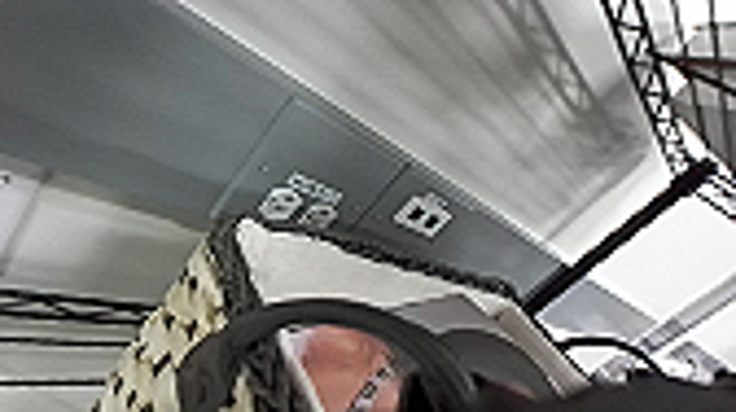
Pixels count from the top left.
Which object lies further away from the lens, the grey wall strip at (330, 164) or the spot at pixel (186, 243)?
spot at pixel (186, 243)
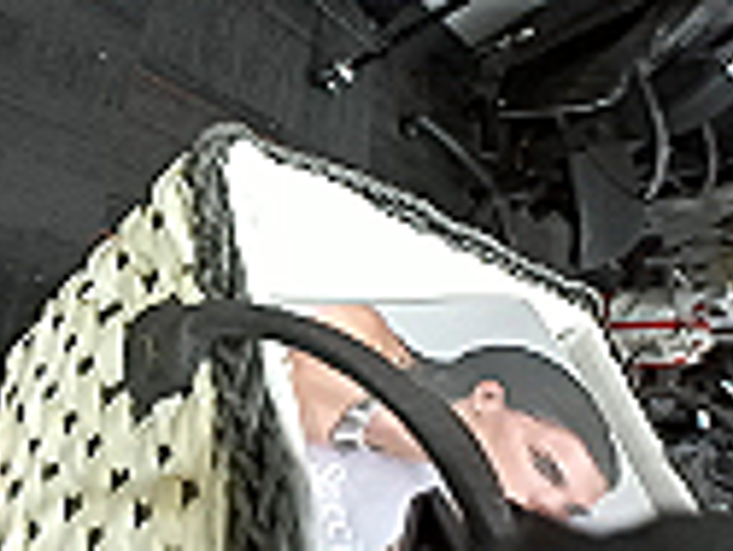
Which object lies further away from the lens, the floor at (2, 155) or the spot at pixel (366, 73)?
spot at pixel (366, 73)
